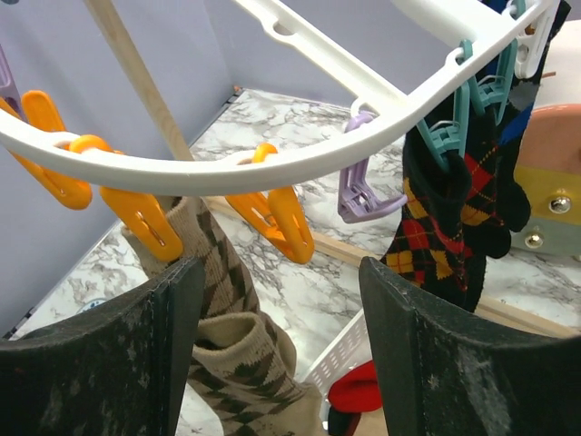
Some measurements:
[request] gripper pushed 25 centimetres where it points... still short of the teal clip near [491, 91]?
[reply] No.
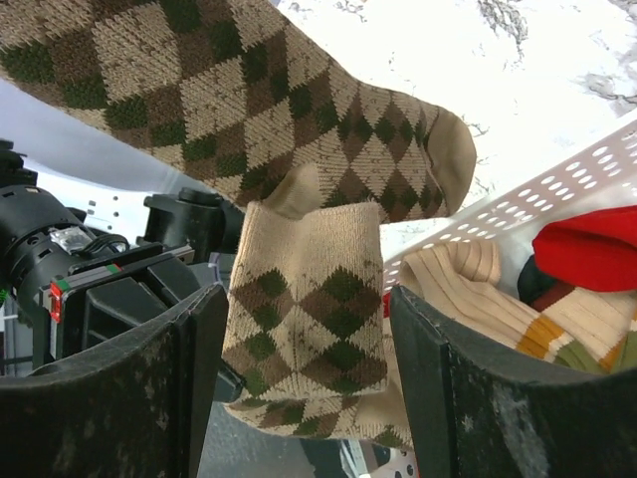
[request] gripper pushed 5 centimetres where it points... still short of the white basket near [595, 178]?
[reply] Yes.
